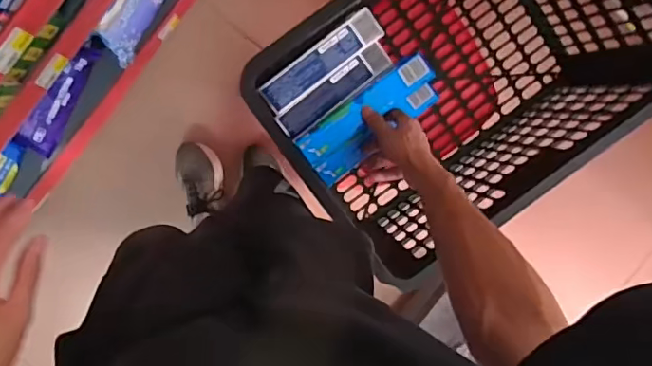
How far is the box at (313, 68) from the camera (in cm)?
74.0
